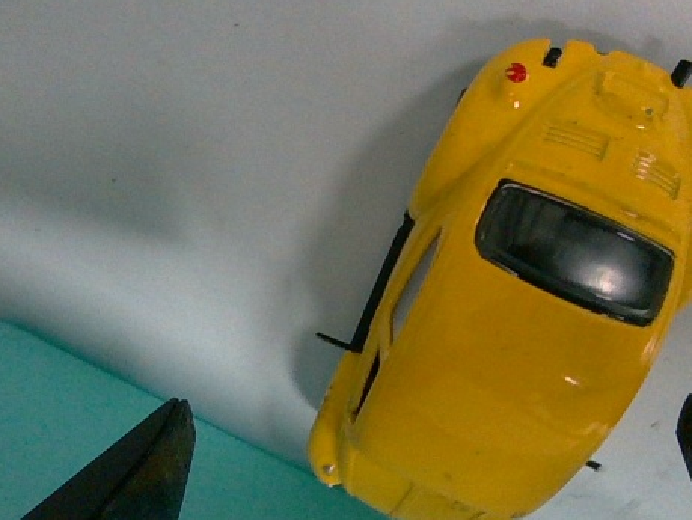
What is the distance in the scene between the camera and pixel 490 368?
0.283 feet

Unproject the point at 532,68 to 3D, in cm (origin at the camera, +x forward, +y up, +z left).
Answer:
(9.0, 2.9, -2.8)

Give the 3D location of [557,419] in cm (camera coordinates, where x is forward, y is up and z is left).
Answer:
(8.7, -2.4, -3.1)

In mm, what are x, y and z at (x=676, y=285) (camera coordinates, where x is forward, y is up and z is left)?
(82, -4, -46)

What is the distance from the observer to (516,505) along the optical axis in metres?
0.097

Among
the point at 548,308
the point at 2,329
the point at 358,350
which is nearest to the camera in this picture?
the point at 548,308

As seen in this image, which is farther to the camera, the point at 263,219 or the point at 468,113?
the point at 263,219

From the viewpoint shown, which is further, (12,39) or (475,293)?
(12,39)

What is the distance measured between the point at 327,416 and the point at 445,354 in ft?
0.164

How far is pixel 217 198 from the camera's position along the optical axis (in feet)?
0.425

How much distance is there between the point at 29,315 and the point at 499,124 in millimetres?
137

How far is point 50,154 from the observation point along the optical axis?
136mm

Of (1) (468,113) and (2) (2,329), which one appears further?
(2) (2,329)

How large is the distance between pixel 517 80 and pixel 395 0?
27 mm

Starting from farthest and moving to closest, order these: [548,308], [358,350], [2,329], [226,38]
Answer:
1. [2,329]
2. [358,350]
3. [226,38]
4. [548,308]

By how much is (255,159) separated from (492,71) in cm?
5.2

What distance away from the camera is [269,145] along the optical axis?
12.0 centimetres

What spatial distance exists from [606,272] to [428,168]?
0.032m

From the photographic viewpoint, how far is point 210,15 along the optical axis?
111mm

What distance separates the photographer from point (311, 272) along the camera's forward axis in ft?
0.434

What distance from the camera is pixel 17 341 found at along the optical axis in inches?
6.26

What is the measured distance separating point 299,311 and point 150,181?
43 mm

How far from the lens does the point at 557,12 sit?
0.097m
